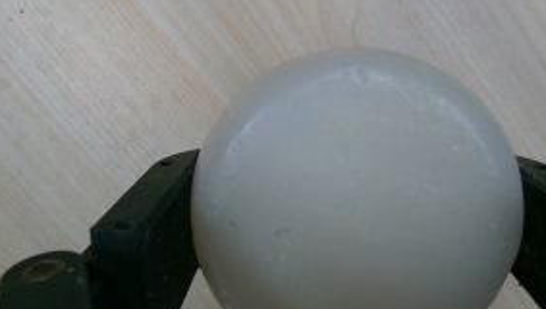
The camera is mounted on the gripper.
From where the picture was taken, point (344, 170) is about 7.4 centimetres away.
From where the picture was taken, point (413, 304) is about 7.8 centimetres away.
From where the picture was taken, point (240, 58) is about 16.2 centimetres away.
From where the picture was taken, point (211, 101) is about 16.5 centimetres away.
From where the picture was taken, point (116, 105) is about 16.6 centimetres away.
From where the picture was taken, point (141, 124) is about 16.7 centimetres away.
